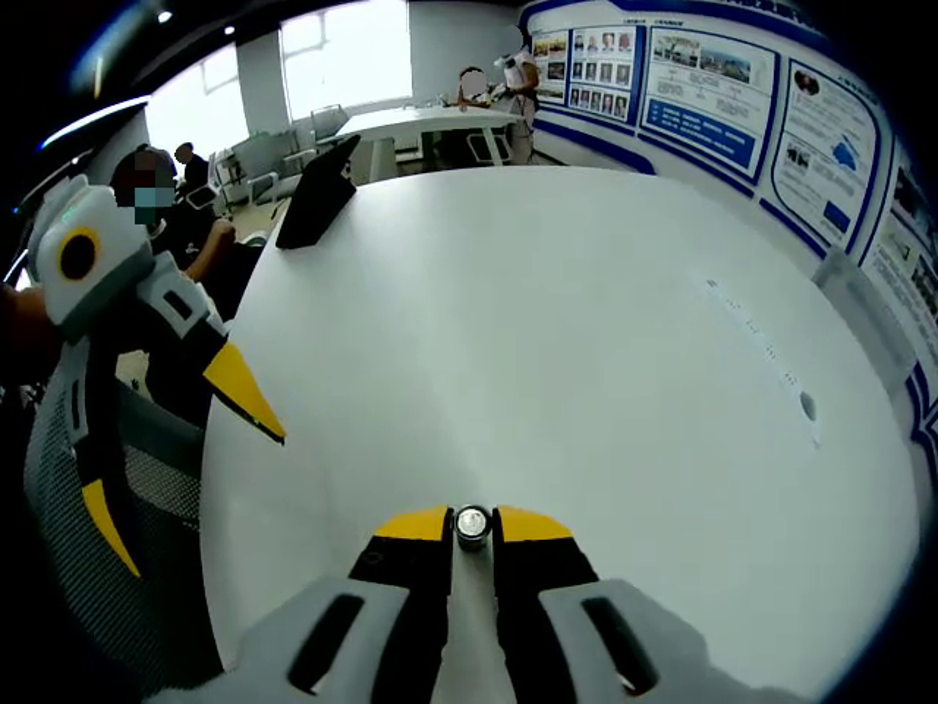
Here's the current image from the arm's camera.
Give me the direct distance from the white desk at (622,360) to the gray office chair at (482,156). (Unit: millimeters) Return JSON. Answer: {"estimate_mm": 2203}
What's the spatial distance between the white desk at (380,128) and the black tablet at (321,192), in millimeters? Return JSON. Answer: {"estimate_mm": 1478}
